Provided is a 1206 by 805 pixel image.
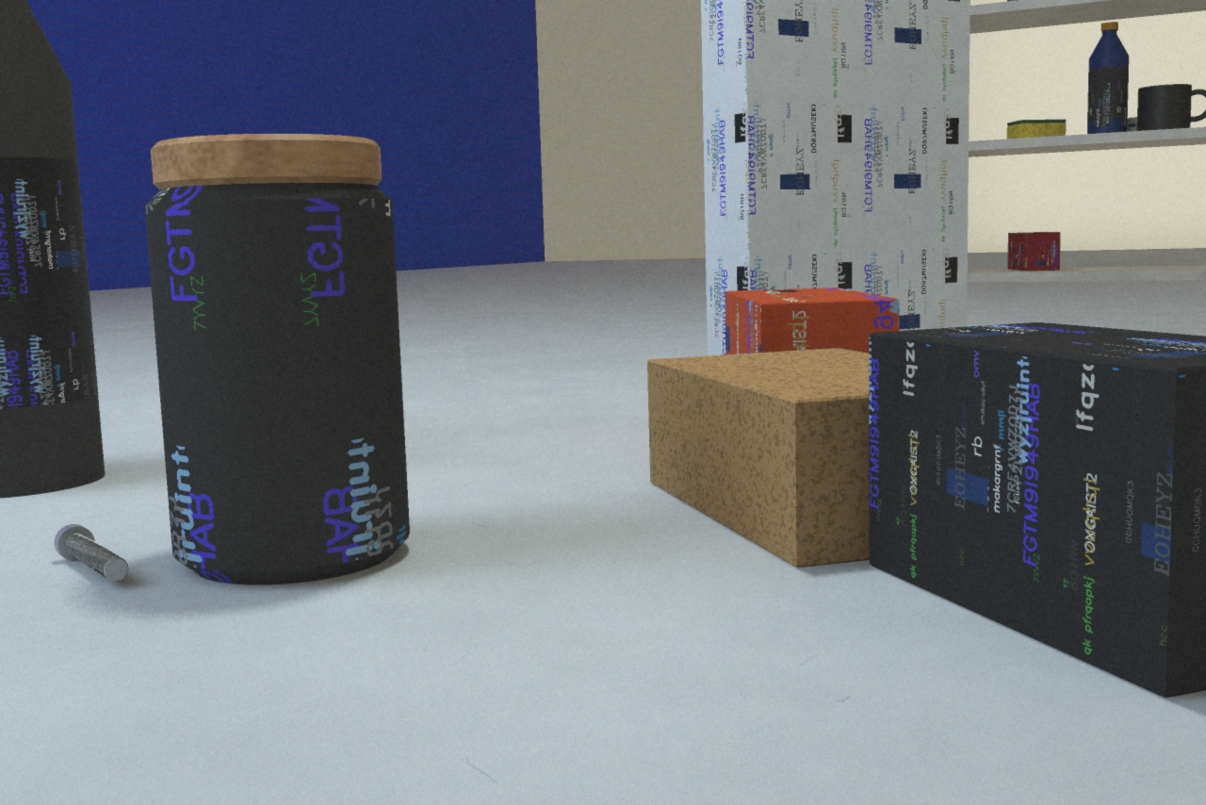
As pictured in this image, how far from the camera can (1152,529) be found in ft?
0.901

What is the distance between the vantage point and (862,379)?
1.418 ft

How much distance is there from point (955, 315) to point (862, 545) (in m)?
0.549

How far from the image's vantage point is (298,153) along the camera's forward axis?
37.4 centimetres

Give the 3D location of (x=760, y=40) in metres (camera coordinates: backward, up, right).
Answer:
(-0.794, 0.237, 0.103)

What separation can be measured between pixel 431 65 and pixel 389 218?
15.338 ft

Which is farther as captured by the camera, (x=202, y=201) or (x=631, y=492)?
(x=631, y=492)

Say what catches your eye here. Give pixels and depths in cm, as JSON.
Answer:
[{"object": "jar", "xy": [277, 355], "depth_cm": 37.6}, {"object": "box", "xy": [1050, 486], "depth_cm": 30.6}]

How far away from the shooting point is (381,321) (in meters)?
0.399

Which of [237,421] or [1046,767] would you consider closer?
[1046,767]

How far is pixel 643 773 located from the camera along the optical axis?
0.246m

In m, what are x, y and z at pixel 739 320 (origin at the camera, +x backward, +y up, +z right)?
(-0.646, 0.044, 0.072)

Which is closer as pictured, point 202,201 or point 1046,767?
point 1046,767

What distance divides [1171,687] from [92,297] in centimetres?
298.6

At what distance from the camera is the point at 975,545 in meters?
0.337

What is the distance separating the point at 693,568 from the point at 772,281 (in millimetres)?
453

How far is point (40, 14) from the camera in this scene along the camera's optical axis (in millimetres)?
3244

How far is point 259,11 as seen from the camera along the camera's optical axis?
3.979m
